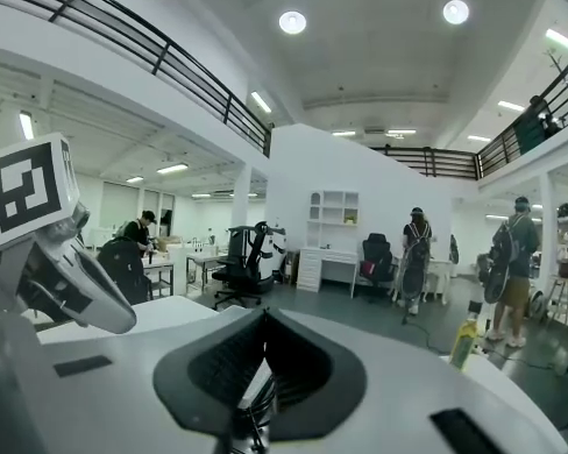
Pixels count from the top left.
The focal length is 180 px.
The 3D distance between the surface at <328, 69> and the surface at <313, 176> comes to 387.3 cm.
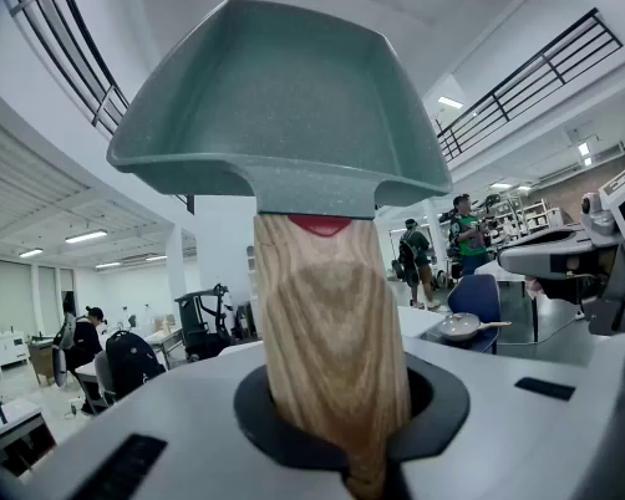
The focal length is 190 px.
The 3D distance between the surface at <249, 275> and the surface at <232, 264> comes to 44.5 cm.
